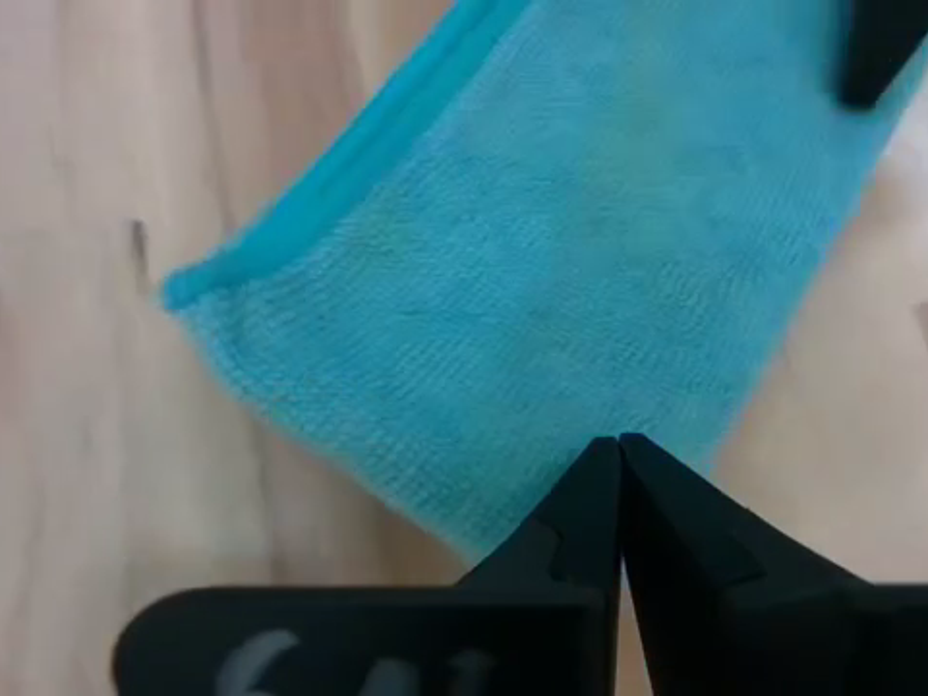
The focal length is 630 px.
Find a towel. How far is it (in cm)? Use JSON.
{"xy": [509, 289], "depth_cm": 13.5}
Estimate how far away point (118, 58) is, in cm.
13.5
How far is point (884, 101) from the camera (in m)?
0.173
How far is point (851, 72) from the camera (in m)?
0.164
